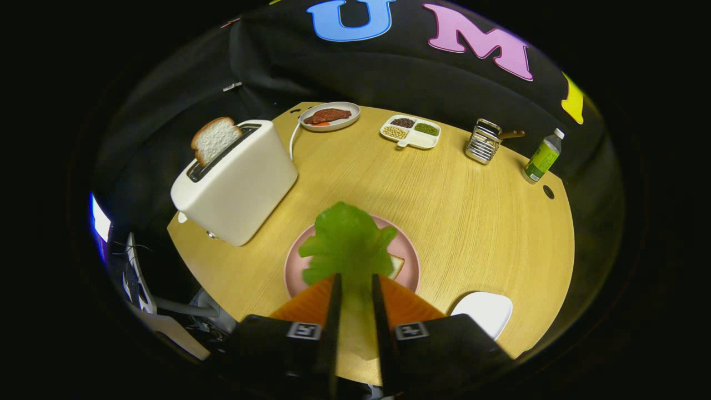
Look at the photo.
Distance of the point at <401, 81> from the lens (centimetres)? 46.3 cm
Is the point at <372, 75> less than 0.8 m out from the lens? yes
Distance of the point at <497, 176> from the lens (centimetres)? 36.0 cm
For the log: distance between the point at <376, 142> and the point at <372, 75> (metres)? 0.335 m
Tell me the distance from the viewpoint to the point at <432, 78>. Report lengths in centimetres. 40.0 cm
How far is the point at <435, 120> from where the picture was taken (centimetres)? 54.8 cm
